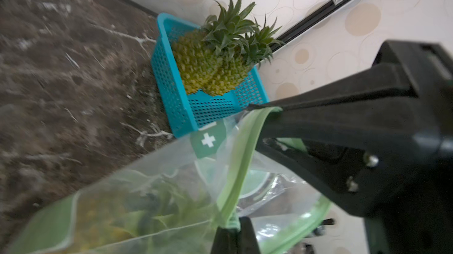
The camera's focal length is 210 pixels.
Query: Horizontal and vertical move so the jaws point at the pineapple at (200, 47)?
Result: Shift 67 millimeters left and 8 millimeters up.
Query: do i go right to grab the blue basket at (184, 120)?
Result: No.
Query: The blue basket: how far in front of the fingers, along the direction the hand points?
Result: I'd say 290 millimeters.
Query: If the end effector travels 570 millimeters straight along where it's pointed, does it stop short of the pineapple at (200, 47)?
Result: No.
